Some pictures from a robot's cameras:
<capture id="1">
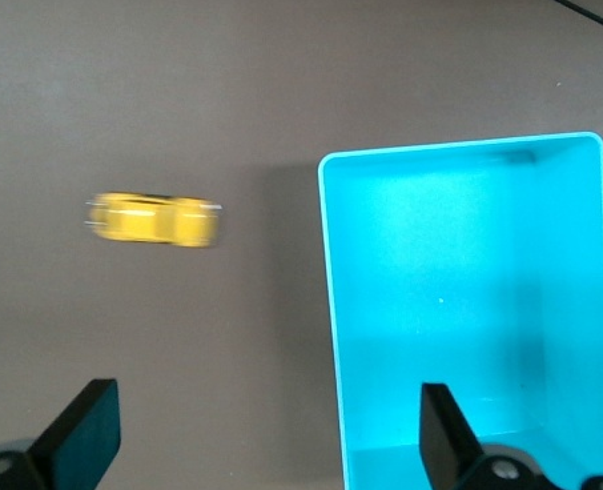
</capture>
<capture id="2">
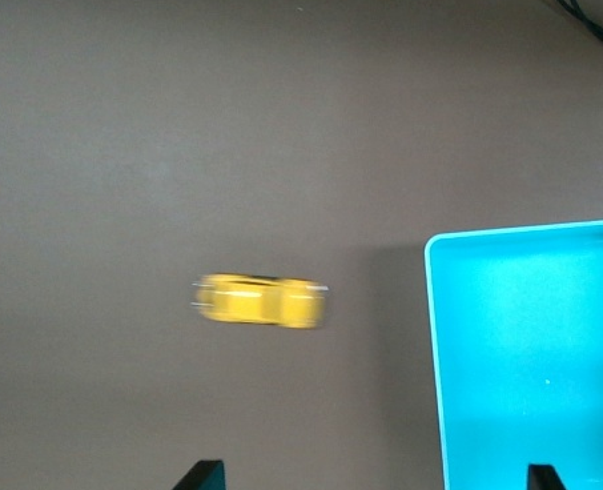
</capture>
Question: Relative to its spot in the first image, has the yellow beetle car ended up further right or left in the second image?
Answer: right

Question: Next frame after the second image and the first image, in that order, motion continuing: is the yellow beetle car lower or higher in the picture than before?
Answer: higher

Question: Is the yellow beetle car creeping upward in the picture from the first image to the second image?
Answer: no

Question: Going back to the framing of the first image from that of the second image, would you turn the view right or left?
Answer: right

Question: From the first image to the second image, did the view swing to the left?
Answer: yes

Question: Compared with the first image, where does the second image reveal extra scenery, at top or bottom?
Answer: top

